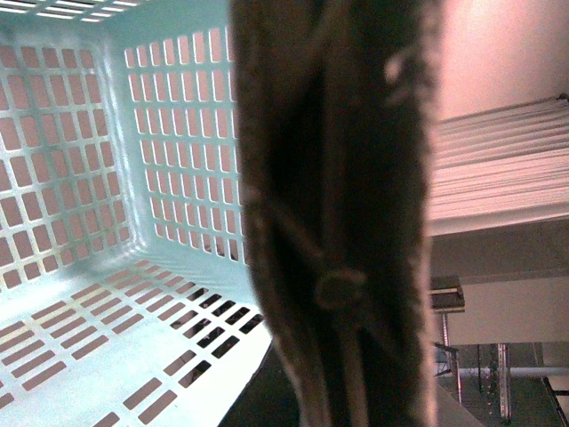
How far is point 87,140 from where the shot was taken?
0.964 feet

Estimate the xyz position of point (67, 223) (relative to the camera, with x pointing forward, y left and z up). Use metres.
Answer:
(0.296, 0.182, -0.004)

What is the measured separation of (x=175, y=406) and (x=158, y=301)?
0.104 metres

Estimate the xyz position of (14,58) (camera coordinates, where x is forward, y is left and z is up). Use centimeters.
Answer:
(24.2, 18.5, 11.0)

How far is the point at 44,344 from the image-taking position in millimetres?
254

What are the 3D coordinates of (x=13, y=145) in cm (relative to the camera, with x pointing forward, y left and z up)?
(25.3, 19.5, 5.3)

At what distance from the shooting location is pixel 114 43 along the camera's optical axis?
28.1 cm

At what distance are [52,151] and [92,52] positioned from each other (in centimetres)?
8.5

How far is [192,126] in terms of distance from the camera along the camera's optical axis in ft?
0.924

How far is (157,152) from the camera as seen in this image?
311 millimetres

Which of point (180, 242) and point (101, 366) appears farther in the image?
point (180, 242)

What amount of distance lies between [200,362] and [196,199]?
0.135 meters

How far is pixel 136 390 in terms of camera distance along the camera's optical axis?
0.224m

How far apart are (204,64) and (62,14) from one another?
10.6 cm

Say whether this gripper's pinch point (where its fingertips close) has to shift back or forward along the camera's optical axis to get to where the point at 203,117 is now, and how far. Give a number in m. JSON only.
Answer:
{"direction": "forward", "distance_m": 0.171}

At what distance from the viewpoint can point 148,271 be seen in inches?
12.80

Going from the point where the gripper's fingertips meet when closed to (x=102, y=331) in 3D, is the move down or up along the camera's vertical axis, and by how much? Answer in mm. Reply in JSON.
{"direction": "down", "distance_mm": 67}

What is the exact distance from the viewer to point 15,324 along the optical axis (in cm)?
27.3

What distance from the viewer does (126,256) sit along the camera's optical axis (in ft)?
1.117

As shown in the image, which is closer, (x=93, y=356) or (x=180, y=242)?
(x=93, y=356)

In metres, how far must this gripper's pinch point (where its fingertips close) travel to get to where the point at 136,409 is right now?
0.178

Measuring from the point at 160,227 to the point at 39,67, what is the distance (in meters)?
0.158

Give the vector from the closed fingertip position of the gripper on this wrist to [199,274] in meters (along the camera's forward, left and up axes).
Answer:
(0.216, 0.086, -0.032)

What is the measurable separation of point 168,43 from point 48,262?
20.2 centimetres
